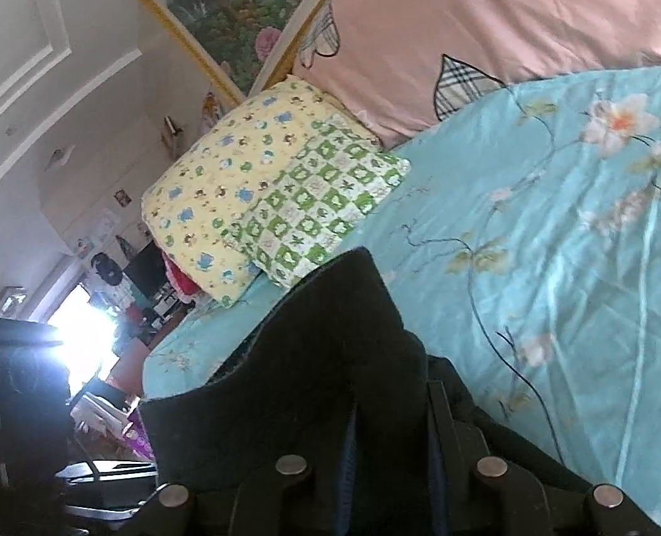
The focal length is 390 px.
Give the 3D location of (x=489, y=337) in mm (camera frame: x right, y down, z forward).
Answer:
(114, 50, 260)

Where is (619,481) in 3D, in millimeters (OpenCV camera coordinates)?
(112, 85, 104)

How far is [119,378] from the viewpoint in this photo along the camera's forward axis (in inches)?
95.32

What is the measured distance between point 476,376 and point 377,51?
59.5cm

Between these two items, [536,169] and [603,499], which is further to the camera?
[536,169]

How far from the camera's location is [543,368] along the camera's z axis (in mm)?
199

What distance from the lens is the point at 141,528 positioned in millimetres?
57

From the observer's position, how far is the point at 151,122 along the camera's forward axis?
268.0cm

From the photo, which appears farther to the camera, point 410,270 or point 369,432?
point 410,270

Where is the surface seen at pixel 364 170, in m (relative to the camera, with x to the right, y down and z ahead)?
(0.059, -0.181, 0.698)

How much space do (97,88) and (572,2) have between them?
97.77 inches

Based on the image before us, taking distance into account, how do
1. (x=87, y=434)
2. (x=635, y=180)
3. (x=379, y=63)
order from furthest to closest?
(x=87, y=434) → (x=379, y=63) → (x=635, y=180)

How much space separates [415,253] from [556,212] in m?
0.182

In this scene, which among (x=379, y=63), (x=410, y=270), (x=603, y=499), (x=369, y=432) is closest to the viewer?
(x=603, y=499)

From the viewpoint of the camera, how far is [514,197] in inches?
14.48

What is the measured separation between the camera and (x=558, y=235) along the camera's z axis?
0.280m

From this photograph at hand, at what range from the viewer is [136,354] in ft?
8.009

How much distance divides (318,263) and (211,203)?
11.01 inches

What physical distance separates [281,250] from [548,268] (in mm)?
504

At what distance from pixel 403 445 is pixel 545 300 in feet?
0.642

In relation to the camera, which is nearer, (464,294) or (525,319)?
(525,319)

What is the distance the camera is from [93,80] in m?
1.839

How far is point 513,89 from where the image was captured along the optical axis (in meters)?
0.476
